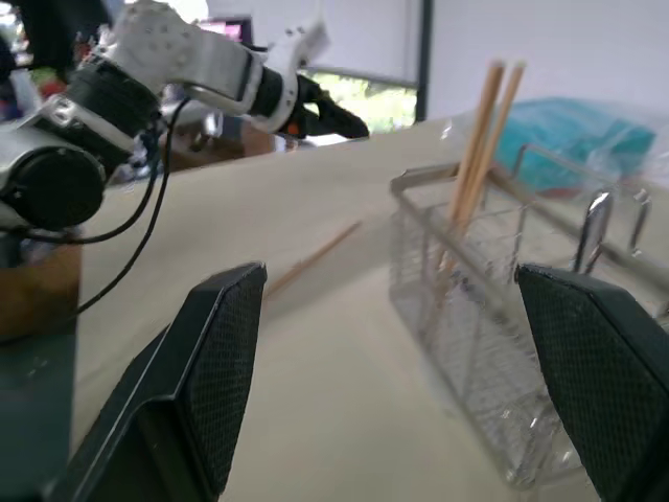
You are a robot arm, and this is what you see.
[INFO] lens-to-spot at pixel (199, 56) distance: 338 mm
[INFO] point-to-point distance the spot at pixel (244, 272)–the spot at pixel (453, 457): 253 mm
[INFO] the spot at pixel (435, 178) depth: 333 mm
